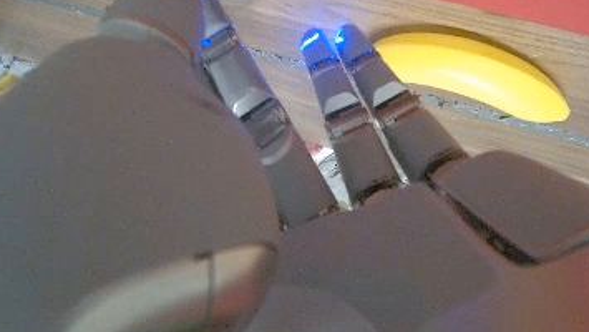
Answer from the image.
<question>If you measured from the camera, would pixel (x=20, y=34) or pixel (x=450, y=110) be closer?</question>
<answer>Looks like pixel (x=450, y=110).</answer>
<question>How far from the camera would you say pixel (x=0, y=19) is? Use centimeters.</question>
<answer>It's roughly 52 centimetres from the lens.</answer>
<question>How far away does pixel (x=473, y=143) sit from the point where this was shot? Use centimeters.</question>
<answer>It's roughly 41 centimetres from the lens.</answer>
